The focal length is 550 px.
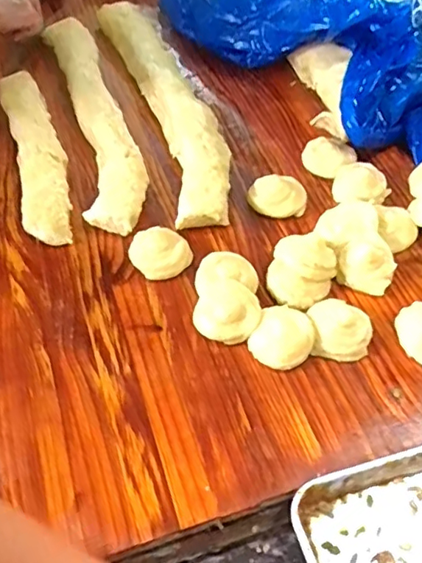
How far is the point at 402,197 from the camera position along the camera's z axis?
83.3 cm

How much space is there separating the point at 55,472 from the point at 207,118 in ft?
1.884

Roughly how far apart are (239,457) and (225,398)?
72mm

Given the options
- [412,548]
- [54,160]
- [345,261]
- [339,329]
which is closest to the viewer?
[412,548]

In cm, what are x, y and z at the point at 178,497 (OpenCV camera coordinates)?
(-3.4, 22.6, 57.6)

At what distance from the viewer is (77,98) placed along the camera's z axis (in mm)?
973

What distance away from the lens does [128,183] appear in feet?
2.656

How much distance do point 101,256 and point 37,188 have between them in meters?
0.140

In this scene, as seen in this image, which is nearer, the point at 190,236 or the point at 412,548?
the point at 412,548

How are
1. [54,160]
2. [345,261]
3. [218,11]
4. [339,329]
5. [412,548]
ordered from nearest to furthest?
[412,548]
[339,329]
[345,261]
[54,160]
[218,11]

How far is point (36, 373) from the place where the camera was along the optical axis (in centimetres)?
66.4

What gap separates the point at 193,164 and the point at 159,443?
1.397 feet

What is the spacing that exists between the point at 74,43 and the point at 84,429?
2.594ft

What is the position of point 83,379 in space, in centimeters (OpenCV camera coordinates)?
(-15.3, 11.7, 66.2)

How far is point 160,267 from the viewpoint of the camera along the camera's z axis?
29.21 inches

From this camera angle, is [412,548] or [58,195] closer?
[412,548]

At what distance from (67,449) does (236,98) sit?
709 mm

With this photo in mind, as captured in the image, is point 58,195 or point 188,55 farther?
point 188,55

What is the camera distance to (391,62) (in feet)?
2.991

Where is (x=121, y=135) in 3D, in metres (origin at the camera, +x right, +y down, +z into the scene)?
(-0.141, -0.230, 0.879)

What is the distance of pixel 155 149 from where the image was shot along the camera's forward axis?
934 millimetres

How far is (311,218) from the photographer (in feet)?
2.682

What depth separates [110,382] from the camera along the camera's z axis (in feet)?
2.170
